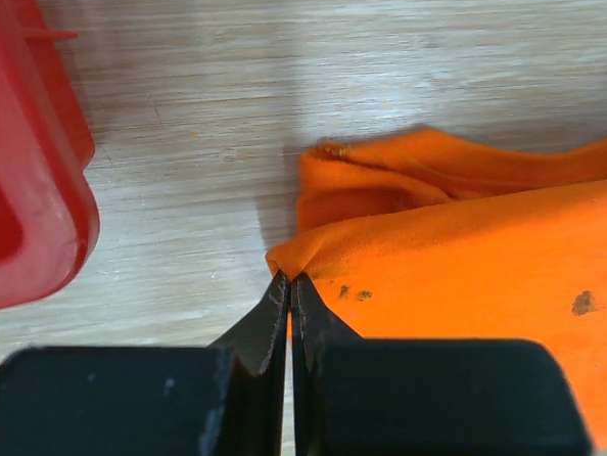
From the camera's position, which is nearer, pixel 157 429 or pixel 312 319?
pixel 157 429

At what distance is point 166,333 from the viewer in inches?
7.99

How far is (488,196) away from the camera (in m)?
0.19

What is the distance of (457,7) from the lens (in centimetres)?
16.1

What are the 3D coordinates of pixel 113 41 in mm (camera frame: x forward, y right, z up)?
(146, -69, 68)

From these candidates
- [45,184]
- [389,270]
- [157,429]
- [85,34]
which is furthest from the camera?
[389,270]

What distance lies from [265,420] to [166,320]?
161 millimetres

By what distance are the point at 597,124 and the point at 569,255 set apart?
6.5 centimetres

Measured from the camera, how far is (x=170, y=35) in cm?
14.8

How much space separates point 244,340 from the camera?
0.09 meters

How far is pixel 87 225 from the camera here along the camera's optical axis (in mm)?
95

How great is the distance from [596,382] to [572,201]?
0.15 meters

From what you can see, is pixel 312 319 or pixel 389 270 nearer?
pixel 312 319

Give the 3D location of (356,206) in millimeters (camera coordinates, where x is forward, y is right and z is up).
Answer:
(179, 23, 10)

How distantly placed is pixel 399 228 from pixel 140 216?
0.365 feet

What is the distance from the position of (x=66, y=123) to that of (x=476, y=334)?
21.3 cm

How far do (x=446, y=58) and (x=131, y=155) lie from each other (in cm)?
13.7

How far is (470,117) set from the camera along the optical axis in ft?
0.60

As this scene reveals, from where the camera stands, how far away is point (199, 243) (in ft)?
0.61

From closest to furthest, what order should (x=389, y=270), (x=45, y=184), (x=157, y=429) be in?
1. (x=157, y=429)
2. (x=45, y=184)
3. (x=389, y=270)

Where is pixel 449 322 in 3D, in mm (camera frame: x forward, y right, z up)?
(206, 75, -49)

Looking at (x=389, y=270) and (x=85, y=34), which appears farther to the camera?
(x=389, y=270)

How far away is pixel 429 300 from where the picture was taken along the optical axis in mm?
194
